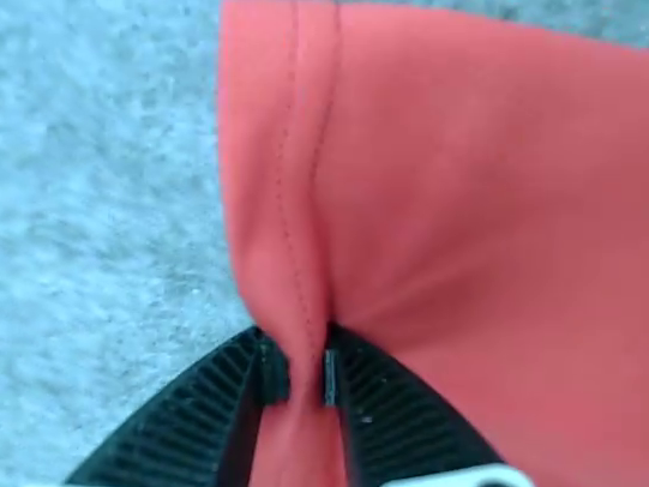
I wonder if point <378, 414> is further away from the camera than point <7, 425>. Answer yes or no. no
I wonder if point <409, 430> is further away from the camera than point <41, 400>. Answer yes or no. no
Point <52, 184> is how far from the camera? Somewhere near 0.091 m.
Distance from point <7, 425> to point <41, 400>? 0.012 m
